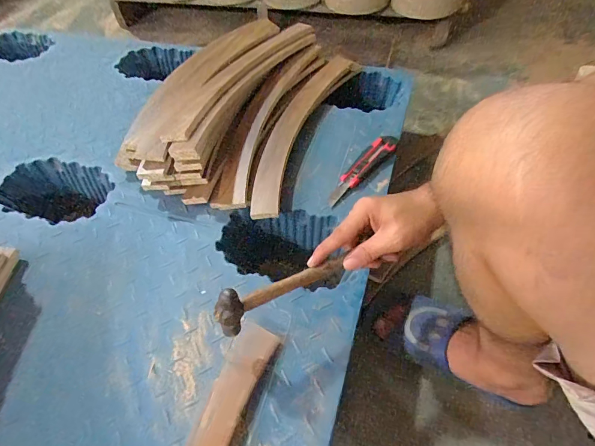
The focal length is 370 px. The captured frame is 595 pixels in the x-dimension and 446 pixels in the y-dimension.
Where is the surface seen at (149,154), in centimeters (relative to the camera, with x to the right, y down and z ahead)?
(-24.1, -11.2, 60.9)

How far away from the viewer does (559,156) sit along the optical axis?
20.2 centimetres

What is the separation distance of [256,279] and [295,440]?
0.720 feet

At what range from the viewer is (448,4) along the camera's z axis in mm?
1003

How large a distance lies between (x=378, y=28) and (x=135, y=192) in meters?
0.87

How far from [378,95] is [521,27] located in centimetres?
67.3

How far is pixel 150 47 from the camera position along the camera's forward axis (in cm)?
94.9

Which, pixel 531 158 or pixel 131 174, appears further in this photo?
pixel 131 174

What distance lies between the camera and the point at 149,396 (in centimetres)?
48.6

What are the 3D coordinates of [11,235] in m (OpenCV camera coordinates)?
(-0.488, 0.021, 0.638)

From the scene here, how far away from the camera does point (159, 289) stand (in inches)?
22.42

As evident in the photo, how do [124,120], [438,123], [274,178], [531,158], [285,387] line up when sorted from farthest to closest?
[438,123]
[124,120]
[274,178]
[285,387]
[531,158]

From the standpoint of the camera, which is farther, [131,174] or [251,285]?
[131,174]

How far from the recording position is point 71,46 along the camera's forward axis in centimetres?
100.3

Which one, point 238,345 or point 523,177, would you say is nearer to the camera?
point 523,177

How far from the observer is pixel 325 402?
1.546 ft

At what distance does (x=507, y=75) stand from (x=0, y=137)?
1.25 meters

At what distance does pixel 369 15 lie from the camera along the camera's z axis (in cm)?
106.7

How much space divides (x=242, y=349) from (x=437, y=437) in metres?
0.33

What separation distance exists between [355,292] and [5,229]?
0.61 metres

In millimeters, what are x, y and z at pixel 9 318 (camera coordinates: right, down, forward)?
(-435, 143, 564)

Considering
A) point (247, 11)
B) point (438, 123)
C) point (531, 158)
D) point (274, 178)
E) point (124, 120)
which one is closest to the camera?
point (531, 158)

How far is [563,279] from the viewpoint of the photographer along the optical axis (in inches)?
9.03
